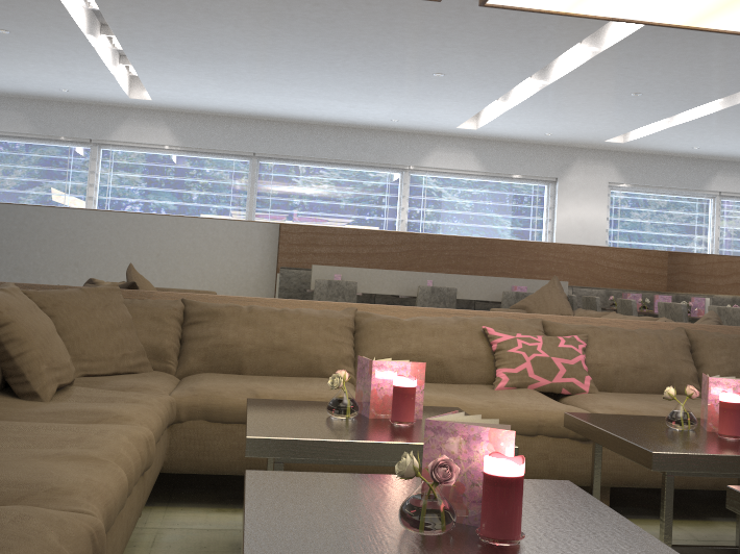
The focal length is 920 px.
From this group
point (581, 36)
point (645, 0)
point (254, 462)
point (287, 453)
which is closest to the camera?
point (287, 453)

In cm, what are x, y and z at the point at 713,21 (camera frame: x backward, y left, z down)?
(-357, -137, -102)

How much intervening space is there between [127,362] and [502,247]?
5.49ft

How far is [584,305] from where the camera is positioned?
410cm

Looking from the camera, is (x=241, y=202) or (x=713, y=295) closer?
(x=713, y=295)

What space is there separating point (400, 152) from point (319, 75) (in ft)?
9.30

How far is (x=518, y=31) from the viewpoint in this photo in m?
6.03

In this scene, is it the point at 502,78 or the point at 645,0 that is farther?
the point at 502,78

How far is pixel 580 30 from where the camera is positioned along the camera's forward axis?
5901mm

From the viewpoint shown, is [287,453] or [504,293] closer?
[287,453]

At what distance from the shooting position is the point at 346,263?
13.0 feet

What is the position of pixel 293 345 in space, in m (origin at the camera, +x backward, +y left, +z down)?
(-3.58, 0.29, 0.26)

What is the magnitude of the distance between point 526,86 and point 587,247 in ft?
14.5

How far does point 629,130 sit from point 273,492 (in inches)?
335

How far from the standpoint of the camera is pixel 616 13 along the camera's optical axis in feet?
11.7

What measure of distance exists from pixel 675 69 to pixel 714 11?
3461 millimetres

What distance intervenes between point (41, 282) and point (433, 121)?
6445 mm

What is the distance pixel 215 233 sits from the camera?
12.8 ft

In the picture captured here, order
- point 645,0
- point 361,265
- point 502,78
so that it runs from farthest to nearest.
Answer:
point 502,78 → point 361,265 → point 645,0

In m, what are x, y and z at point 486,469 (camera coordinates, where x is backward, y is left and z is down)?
(-1.42, -0.18, 0.29)

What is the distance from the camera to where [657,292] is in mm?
4145

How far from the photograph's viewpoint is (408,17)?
5875 mm

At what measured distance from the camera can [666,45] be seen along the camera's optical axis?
611cm
